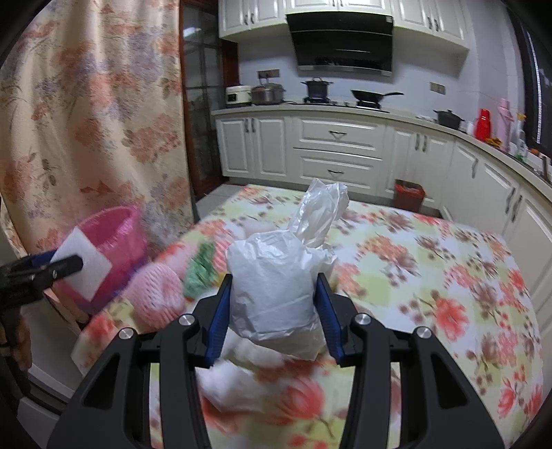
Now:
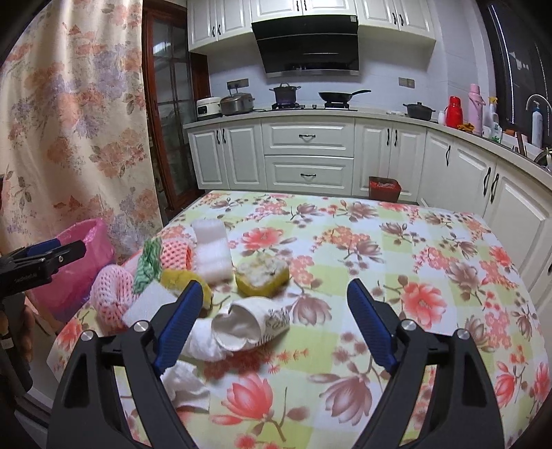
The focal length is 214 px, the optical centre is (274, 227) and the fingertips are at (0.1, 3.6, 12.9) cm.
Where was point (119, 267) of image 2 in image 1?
[164, 266]
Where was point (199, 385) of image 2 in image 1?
[256, 389]
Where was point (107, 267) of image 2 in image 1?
[150, 265]
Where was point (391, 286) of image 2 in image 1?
[425, 300]
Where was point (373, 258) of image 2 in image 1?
[411, 271]
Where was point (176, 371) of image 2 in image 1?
[233, 375]
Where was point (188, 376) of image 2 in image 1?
[246, 380]
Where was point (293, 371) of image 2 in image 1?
[342, 374]
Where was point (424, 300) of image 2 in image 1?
[452, 315]
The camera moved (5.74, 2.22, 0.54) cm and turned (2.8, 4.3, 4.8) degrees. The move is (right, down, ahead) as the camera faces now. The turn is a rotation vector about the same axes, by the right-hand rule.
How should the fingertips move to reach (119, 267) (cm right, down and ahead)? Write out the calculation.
Match in image 1: (164, 266)
Lens distortion: too large to triangulate
Depth by eye ≈ 24.4 cm
Right of the camera ≈ -22.4 cm
Down from the camera ≈ 5.8 cm
From the fingertips = (right, down, depth) − fingertips = (-22.4, 5.8, 24.4) − (0.1, 3.6, 12.9) = (-22.5, 2.2, 11.5) cm
Between the fingers? no
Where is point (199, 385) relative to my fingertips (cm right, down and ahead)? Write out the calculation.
Match in image 1: (256, 389)
Lens distortion: too large to triangulate
Depth by eye ≈ 15.3 cm
Right of the camera ≈ -7.2 cm
Down from the camera ≈ 15.1 cm
From the fingertips = (right, down, depth) − fingertips = (-7.2, 15.1, 15.3) − (0.1, 3.6, 12.9) = (-7.3, 11.5, 2.4) cm
Between the fingers? no
